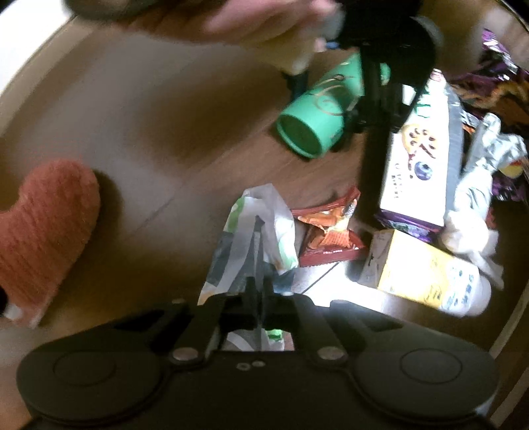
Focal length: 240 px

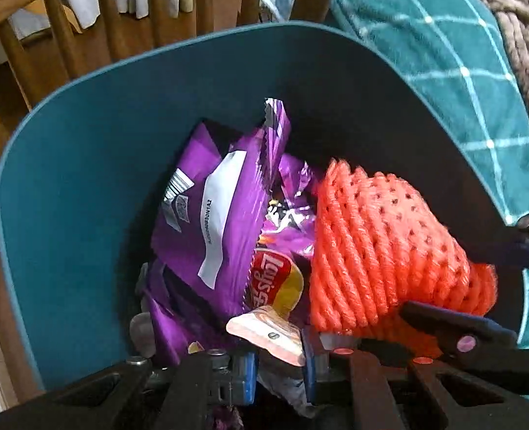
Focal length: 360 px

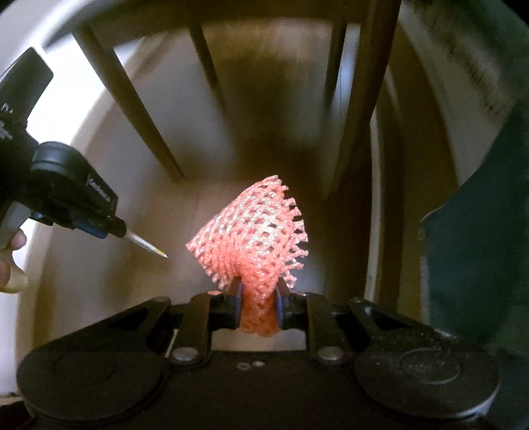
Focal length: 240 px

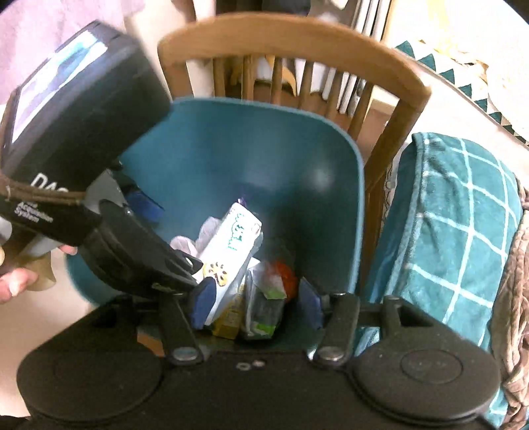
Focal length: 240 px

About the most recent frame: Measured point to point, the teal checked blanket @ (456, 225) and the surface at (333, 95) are 30cm apart.
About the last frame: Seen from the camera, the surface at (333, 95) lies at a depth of 37cm.
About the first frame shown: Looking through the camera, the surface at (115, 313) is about 21cm away.
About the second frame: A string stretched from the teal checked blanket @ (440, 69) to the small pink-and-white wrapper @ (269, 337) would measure 43cm.
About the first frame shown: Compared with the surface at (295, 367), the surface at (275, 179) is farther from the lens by 17cm.
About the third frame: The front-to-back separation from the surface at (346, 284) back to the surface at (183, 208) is 11cm.
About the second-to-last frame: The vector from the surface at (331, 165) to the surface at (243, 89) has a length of 35cm.
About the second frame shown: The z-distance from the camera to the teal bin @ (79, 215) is 20cm.
